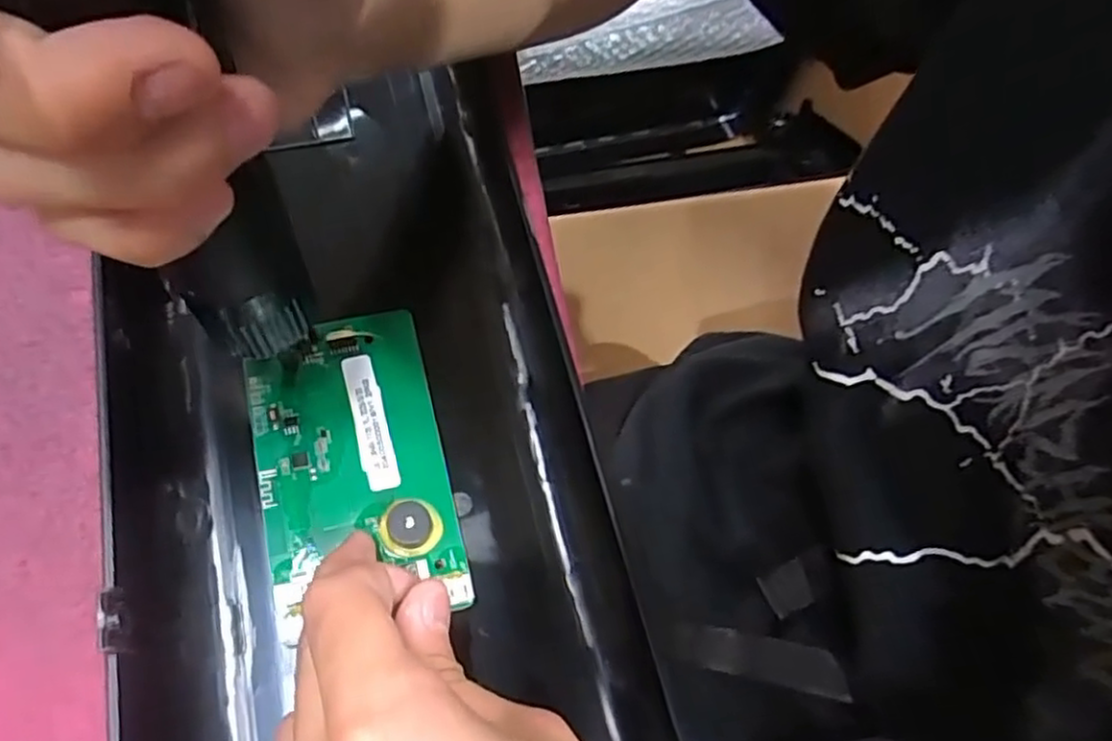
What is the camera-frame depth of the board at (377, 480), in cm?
23.3
